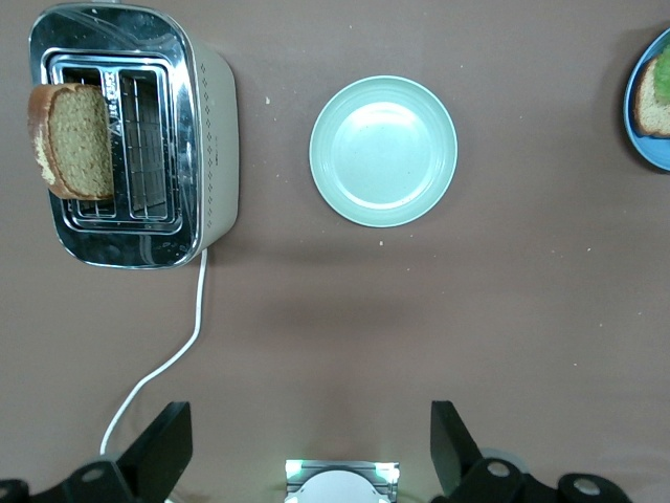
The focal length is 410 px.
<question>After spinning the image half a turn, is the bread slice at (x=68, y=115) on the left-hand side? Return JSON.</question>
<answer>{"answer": "no"}</answer>
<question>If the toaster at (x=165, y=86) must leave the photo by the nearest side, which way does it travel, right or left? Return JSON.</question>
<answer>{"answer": "left"}</answer>
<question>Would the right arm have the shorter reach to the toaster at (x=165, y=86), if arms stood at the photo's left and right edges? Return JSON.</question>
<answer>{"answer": "no"}</answer>
